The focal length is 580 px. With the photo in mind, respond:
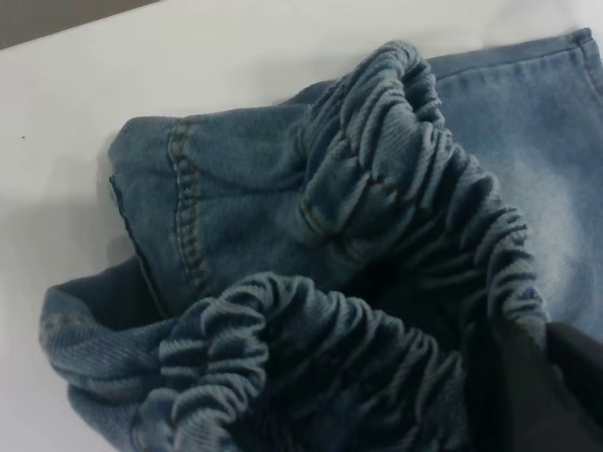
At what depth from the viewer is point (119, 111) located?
269mm

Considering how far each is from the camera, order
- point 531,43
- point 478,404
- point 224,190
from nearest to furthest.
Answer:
1. point 478,404
2. point 224,190
3. point 531,43

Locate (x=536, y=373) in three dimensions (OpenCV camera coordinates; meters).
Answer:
(0.040, 0.025, 0.102)

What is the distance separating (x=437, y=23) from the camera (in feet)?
1.168

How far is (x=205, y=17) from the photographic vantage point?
29.3 cm

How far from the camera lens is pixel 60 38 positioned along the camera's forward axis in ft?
0.860

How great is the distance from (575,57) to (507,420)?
37.2cm

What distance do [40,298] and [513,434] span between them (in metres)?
0.216

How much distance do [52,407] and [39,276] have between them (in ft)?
0.180

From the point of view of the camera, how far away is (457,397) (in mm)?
128

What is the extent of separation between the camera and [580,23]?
41.3 centimetres

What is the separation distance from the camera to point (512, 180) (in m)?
0.339

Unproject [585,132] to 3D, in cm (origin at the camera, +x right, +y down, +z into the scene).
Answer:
(18.0, -6.5, 37.9)

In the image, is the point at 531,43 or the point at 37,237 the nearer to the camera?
the point at 37,237

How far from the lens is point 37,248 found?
9.72 inches

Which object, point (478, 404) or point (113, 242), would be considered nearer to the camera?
point (478, 404)

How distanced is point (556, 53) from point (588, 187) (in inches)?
3.77
